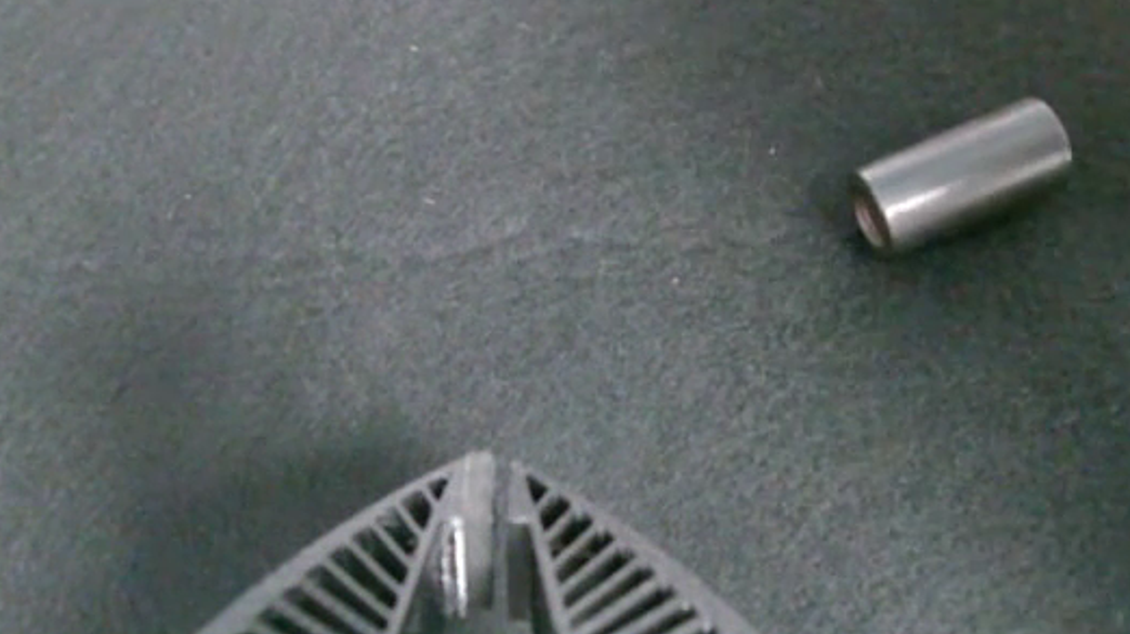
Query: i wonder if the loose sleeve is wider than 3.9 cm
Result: Nope
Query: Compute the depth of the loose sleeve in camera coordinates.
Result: It's roughly 17.1 cm from the lens.
